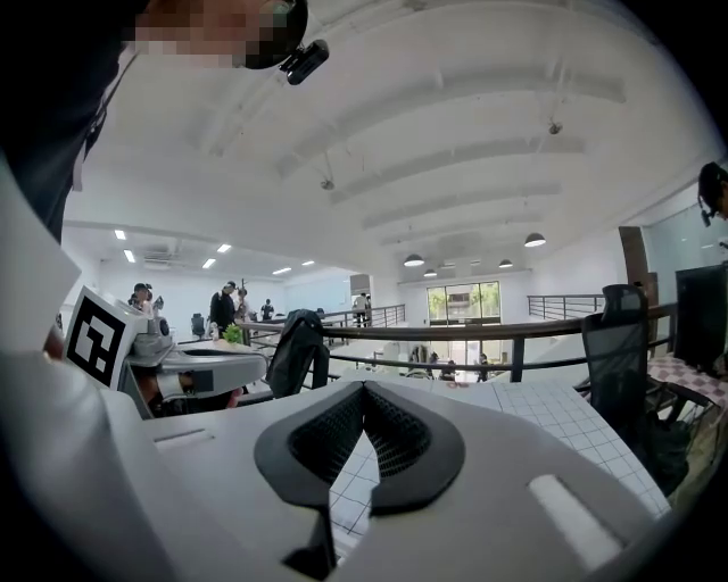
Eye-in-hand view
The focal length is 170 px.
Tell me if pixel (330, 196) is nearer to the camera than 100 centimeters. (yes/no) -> No.
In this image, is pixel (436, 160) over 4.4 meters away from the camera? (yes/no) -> No.
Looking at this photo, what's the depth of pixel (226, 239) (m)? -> 2.068 meters.
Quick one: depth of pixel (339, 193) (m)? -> 3.289 meters.
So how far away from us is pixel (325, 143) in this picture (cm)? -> 200.7 centimeters.
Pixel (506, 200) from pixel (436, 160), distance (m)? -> 2.135 meters.
